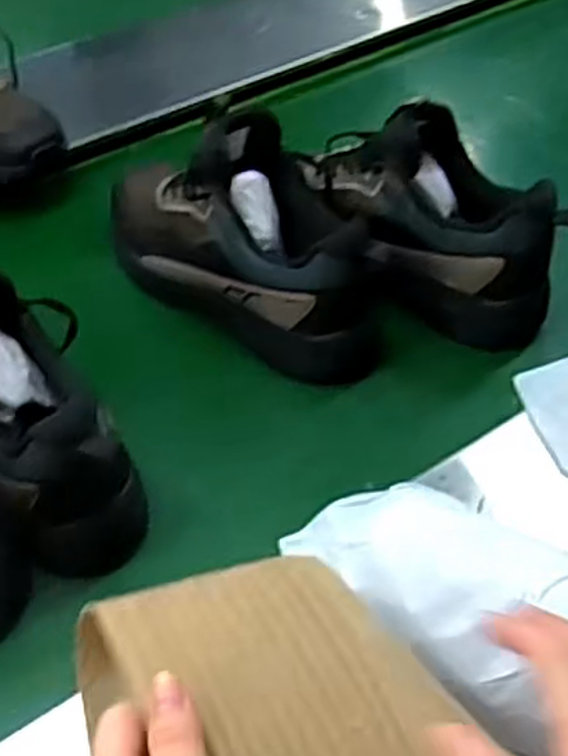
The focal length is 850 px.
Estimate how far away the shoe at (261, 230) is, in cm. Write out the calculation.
Opposite edges: (167, 164), (347, 384)
Physical size across the line of sight ≈ 24.4 cm
Apparent size = √((347 − 167)² + (384 − 164)²) = 284 px
Distance = focal length × physical size / apparent size = 850 × 24.4 / 284 = 73.0 cm
